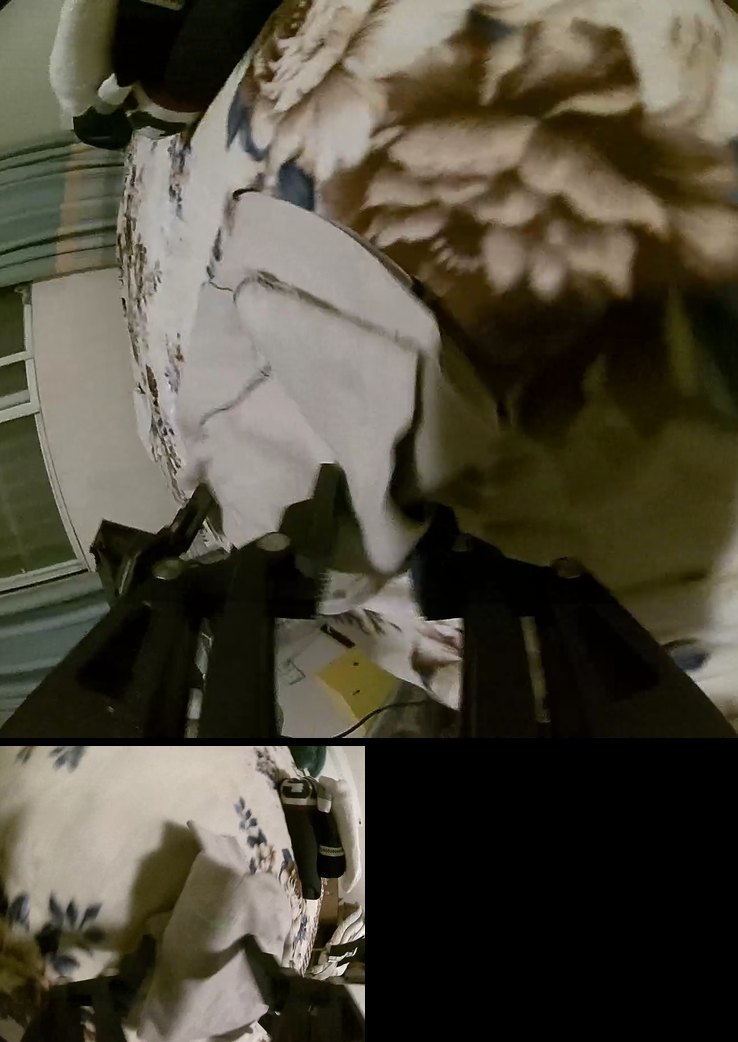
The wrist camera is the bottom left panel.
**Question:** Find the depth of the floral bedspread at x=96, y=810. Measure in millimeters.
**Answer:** Roughly 111 mm from the viewpoint.

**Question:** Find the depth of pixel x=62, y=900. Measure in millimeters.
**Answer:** Roughly 103 mm from the viewpoint.

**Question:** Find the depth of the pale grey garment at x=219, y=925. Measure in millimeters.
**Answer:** Roughly 110 mm from the viewpoint.

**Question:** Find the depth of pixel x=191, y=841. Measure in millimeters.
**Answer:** Roughly 168 mm from the viewpoint.

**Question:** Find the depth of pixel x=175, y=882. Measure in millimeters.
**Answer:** Roughly 160 mm from the viewpoint.

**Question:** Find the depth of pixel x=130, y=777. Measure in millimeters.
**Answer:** Roughly 122 mm from the viewpoint.

